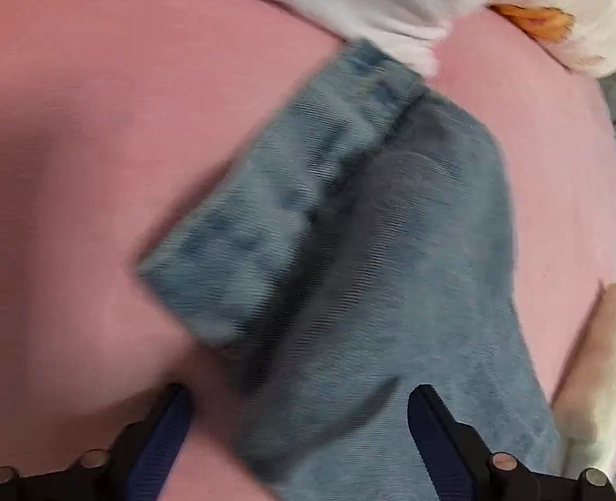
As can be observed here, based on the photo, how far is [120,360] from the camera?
96mm

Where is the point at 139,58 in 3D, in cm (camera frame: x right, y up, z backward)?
(-5.9, 7.2, -10.3)

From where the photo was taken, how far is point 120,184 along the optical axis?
9.9 cm

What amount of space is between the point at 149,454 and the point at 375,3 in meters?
0.190

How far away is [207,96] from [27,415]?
0.412 ft

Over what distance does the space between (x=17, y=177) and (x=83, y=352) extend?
0.061 metres

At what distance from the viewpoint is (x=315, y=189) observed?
0.125m

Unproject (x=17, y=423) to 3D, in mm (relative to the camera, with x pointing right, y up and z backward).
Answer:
(-95, -52, -74)

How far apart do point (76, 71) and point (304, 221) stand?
10.1 centimetres

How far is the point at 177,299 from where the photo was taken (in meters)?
0.103

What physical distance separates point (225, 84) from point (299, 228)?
61 mm

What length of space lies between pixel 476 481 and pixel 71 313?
120 mm

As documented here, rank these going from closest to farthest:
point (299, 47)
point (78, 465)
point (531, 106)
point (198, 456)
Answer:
1. point (78, 465)
2. point (198, 456)
3. point (299, 47)
4. point (531, 106)

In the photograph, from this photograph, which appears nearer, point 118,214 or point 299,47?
point 118,214

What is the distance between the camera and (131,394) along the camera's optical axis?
0.096m

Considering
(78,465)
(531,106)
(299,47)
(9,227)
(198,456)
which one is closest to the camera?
(78,465)

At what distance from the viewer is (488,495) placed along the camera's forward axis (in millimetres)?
56

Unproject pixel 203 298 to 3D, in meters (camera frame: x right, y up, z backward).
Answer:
(-0.033, -0.015, -0.106)

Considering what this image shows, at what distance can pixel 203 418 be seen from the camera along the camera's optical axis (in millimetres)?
107

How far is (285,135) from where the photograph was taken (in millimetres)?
122

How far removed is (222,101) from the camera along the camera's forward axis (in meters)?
0.117

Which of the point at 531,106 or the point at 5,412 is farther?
the point at 531,106

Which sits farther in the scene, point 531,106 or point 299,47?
point 531,106
